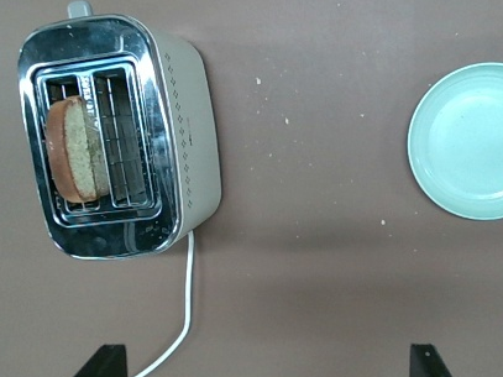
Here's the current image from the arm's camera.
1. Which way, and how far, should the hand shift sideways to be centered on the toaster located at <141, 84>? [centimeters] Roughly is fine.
Left by 15 cm
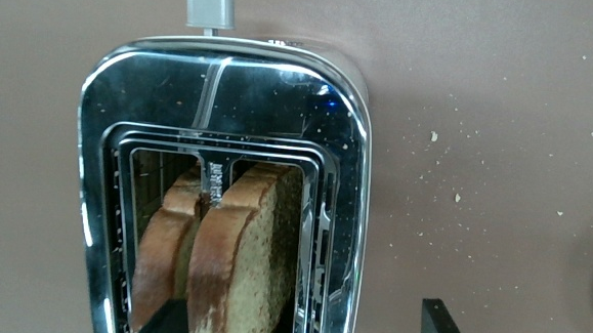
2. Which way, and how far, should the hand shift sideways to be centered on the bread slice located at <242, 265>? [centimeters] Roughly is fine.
Left by 3 cm
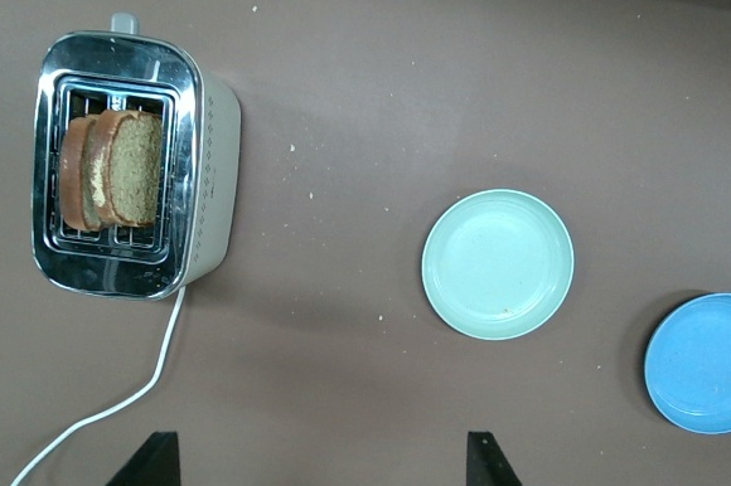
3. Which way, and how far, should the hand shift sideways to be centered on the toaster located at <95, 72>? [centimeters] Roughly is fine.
Left by 23 cm
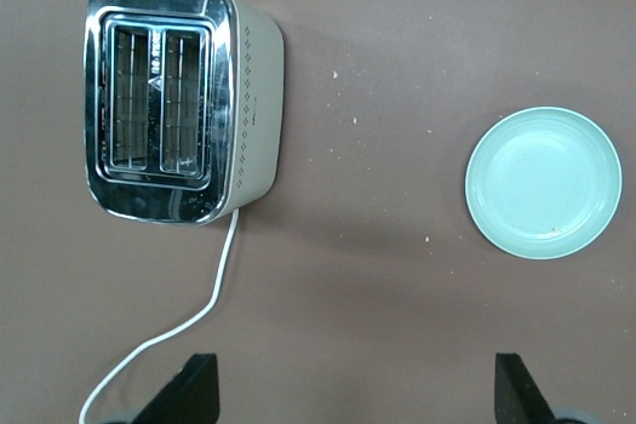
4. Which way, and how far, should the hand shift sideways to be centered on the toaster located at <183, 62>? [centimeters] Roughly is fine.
Left by 19 cm
